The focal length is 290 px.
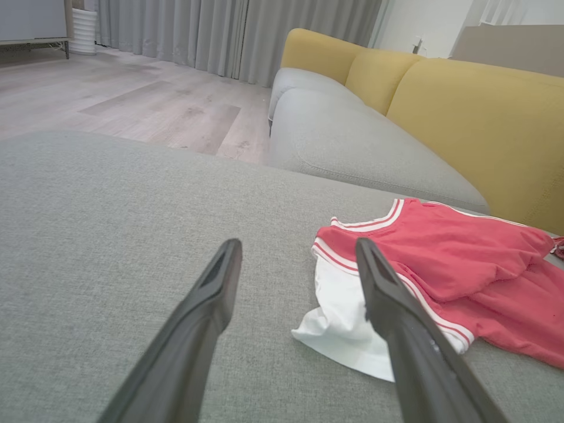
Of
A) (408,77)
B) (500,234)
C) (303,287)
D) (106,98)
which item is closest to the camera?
(303,287)

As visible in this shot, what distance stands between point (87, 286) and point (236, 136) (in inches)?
63.70

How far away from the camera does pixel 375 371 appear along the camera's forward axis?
0.19 meters

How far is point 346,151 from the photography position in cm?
70.5

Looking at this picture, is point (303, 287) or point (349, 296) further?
point (303, 287)

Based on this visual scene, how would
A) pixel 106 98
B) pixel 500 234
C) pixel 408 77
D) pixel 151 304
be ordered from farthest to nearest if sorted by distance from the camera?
pixel 106 98
pixel 408 77
pixel 500 234
pixel 151 304

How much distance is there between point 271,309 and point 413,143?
0.91m

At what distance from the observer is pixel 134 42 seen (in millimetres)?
3359

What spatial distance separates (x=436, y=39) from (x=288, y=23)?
192.2cm

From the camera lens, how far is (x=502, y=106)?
0.82m

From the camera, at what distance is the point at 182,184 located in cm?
34.5

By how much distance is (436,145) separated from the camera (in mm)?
1092

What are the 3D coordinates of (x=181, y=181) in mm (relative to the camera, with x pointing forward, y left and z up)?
(350, 119, 35)

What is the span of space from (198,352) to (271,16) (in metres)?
3.83

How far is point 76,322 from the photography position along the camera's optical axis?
18.1 cm

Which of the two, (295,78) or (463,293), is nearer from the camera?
(463,293)

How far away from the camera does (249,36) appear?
3.32 m

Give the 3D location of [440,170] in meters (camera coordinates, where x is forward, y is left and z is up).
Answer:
(0.769, -0.437, 0.113)

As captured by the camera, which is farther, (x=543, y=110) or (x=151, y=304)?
(x=543, y=110)

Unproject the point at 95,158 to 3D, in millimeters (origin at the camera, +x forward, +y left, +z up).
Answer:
(369, 234, 67)

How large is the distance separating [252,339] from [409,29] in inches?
111.81

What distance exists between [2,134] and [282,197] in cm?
137.3

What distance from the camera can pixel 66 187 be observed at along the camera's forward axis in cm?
29.7
